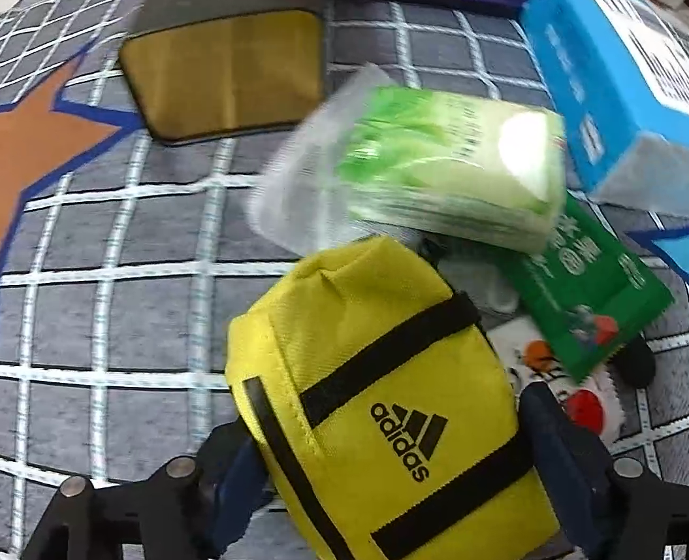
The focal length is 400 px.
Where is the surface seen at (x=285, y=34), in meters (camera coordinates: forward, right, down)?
(0.122, -0.024, -0.086)

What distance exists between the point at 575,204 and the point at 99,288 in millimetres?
191

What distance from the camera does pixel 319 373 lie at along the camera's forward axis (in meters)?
0.096

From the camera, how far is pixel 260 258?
0.143 metres

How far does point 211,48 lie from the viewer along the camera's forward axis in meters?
0.122

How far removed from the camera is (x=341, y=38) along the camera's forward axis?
0.195 meters

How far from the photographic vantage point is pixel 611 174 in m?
0.141

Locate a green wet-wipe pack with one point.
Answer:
(463,170)

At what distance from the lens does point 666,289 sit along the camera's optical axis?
4.67 inches

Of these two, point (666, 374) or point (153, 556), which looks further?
point (666, 374)

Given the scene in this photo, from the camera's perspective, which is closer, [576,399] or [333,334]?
[333,334]

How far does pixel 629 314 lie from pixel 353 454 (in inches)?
4.43

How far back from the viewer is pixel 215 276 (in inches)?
5.48

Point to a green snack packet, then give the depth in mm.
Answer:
(586, 293), 129 mm

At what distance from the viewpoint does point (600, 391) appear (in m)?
0.122

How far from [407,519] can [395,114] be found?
128 mm

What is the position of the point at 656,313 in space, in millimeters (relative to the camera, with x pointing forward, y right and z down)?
(119, 117, 13)

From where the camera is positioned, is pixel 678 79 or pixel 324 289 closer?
pixel 324 289
